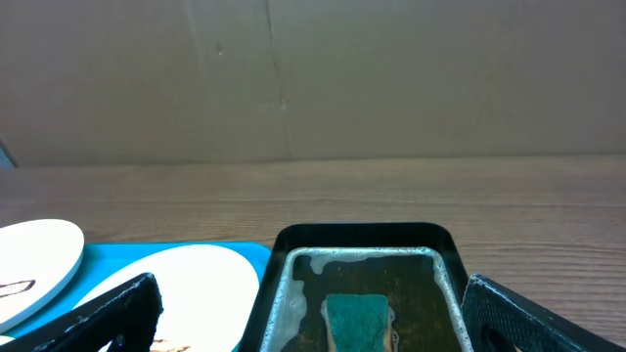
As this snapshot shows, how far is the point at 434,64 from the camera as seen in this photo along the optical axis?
527mm

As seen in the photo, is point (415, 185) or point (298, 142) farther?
point (298, 142)

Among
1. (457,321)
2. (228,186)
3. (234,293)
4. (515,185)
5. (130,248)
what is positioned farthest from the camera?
(228,186)

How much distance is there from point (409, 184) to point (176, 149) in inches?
19.48

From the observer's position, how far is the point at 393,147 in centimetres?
60.5

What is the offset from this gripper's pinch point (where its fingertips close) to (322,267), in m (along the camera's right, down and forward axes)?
(0.014, 0.067, 0.256)

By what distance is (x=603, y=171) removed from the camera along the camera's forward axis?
0.489m

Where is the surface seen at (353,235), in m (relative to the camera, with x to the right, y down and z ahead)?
(0.050, 0.070, 0.366)

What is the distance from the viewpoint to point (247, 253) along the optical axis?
1.236 ft

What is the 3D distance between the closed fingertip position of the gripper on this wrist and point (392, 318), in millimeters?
222

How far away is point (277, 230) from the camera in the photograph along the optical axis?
0.443 meters

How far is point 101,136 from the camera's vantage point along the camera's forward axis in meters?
0.720

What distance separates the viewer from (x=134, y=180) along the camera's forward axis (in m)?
0.655

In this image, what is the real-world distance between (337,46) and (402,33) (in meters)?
0.107

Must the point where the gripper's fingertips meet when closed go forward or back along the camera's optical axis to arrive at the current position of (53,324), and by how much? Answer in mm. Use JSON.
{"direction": "back", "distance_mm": 31}

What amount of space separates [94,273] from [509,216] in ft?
1.742

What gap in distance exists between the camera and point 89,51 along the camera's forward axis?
2.062ft

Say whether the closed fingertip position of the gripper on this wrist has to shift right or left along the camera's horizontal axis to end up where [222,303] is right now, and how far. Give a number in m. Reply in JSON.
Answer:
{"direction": "left", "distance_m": 0.089}

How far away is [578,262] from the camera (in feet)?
1.080

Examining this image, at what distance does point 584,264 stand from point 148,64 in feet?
2.419

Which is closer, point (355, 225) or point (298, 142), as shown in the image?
point (355, 225)

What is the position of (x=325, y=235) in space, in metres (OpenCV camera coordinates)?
(0.017, 0.070, 0.369)

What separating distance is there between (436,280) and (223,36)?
517 millimetres

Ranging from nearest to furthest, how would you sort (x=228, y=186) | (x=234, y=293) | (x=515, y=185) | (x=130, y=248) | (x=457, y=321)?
(x=457, y=321) → (x=234, y=293) → (x=130, y=248) → (x=515, y=185) → (x=228, y=186)

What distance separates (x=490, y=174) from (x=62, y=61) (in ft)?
2.801

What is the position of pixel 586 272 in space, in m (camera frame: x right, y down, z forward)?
(0.279, 0.099, 0.318)

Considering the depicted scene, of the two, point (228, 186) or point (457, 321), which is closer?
point (457, 321)
